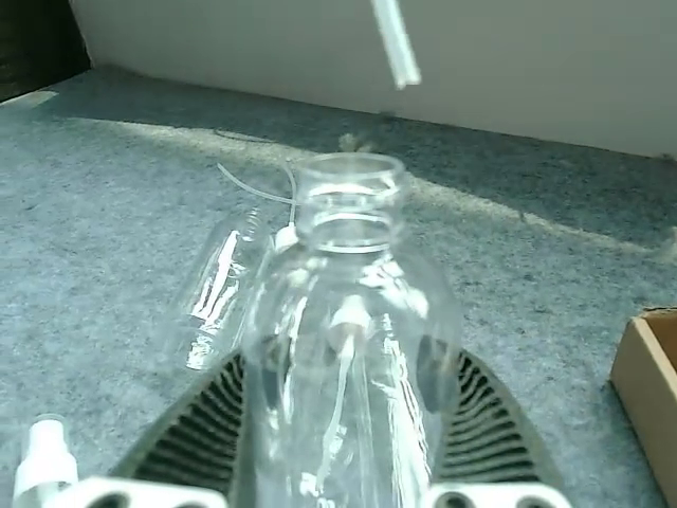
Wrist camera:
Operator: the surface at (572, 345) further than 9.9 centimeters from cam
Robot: Yes
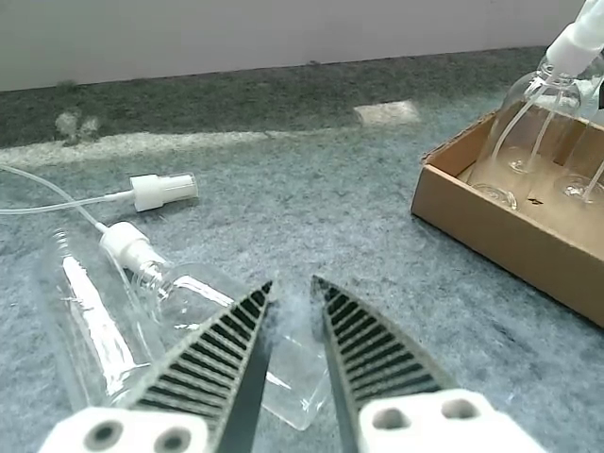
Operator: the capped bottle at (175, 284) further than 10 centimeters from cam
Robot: Yes
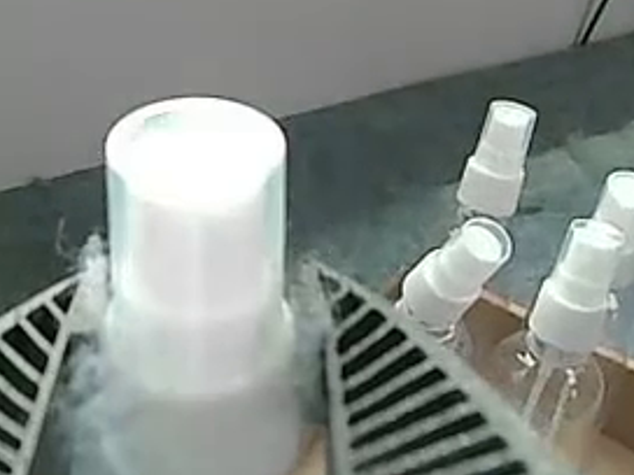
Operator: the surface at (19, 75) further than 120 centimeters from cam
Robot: No
